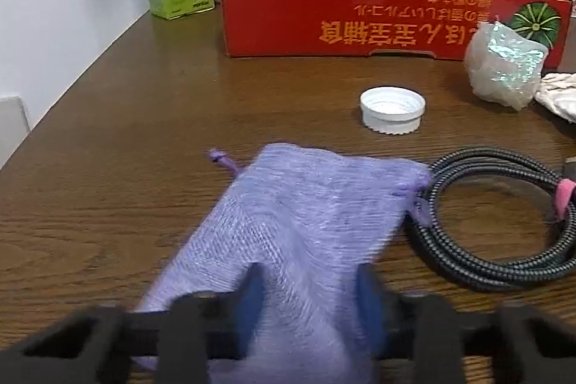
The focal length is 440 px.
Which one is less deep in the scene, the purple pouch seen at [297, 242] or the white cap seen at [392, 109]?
Looks like the purple pouch.
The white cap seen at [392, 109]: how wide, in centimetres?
Around 4.0 centimetres, I'd say.
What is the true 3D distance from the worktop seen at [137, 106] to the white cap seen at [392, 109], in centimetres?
Estimated: 19.0 centimetres.
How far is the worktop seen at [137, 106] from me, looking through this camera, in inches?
12.5 inches from the camera.
